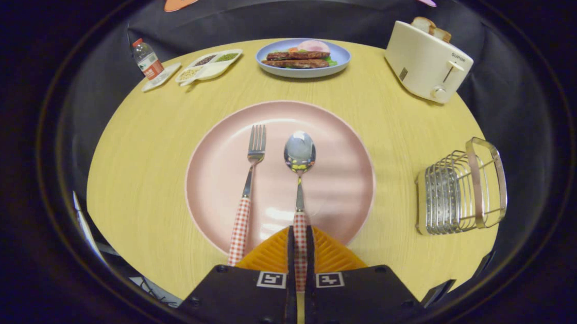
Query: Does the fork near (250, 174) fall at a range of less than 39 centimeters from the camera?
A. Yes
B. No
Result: A. Yes
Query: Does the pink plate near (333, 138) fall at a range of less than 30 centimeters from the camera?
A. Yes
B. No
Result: A. Yes
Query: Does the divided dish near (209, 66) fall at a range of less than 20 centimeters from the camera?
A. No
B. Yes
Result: A. No
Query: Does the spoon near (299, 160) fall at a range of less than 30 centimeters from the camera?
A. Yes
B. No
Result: A. Yes
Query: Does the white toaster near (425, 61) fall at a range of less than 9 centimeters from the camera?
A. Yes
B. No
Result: B. No
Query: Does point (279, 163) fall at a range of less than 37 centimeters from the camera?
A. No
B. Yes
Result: B. Yes
